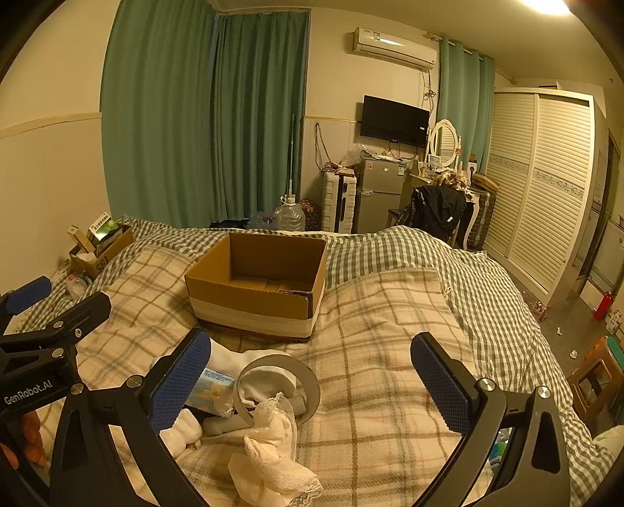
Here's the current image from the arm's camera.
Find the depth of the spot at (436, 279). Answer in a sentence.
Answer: The scene depth at the spot at (436, 279) is 45 cm.
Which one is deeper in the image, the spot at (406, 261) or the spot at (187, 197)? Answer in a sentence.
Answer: As for the spot at (187, 197) and the spot at (406, 261), the farther away is the spot at (187, 197).
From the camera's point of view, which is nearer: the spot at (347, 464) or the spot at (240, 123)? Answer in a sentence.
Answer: Measured from the camera, the closer of the spot at (347, 464) and the spot at (240, 123) is the spot at (347, 464).
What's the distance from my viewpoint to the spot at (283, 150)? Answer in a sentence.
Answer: The range from the camera to the spot at (283, 150) is 223 cm.
